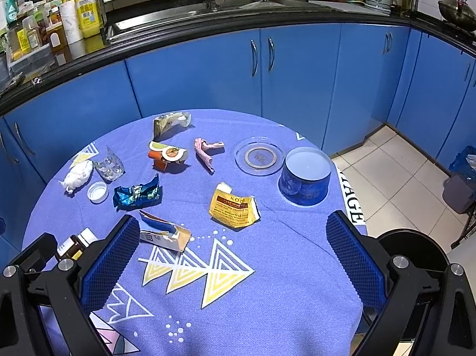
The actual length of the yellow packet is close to 0.07 m.
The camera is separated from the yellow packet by 0.29 m.
